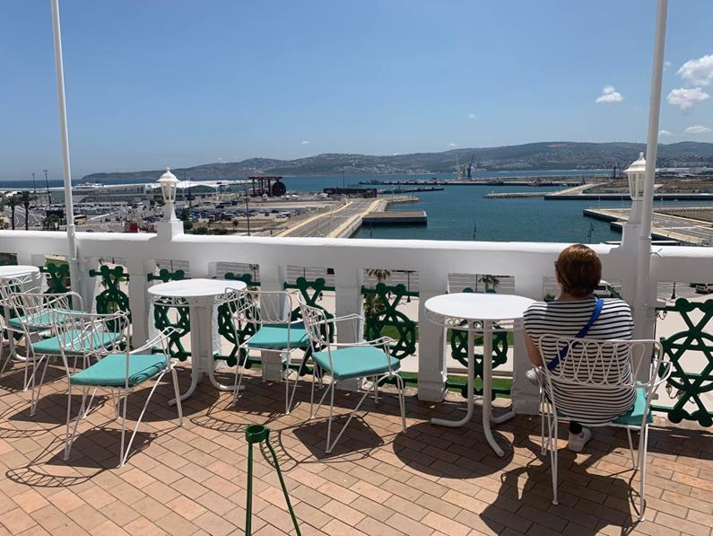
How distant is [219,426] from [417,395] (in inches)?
54.5

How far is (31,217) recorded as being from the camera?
74688 millimetres

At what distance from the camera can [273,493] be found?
2582mm

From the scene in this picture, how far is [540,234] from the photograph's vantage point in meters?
78.6

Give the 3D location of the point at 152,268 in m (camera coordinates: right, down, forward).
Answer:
(-1.74, 0.00, 4.52)

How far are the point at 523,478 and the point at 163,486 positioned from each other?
6.00 ft

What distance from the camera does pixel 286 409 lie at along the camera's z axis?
3.60 meters

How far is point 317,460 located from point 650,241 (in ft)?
7.80

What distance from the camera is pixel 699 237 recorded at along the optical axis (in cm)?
6350

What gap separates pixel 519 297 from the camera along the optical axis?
10.8ft

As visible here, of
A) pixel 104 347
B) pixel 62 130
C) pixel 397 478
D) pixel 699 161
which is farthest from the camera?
pixel 699 161

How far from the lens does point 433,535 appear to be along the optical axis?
225cm

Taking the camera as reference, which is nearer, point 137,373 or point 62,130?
point 137,373

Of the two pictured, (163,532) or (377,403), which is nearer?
(163,532)

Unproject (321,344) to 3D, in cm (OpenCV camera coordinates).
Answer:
(-21, 45, 314)

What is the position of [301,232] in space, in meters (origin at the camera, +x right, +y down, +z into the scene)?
(-7.66, -4.89, 74.19)

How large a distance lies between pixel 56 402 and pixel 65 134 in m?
2.41

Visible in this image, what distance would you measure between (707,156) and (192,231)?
6120cm

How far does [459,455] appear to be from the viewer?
298cm

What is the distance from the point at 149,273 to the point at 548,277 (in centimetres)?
316

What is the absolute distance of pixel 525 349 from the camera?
3523 mm

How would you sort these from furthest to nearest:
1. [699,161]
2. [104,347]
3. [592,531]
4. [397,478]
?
[699,161], [104,347], [397,478], [592,531]

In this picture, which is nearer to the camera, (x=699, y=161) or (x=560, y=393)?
(x=560, y=393)
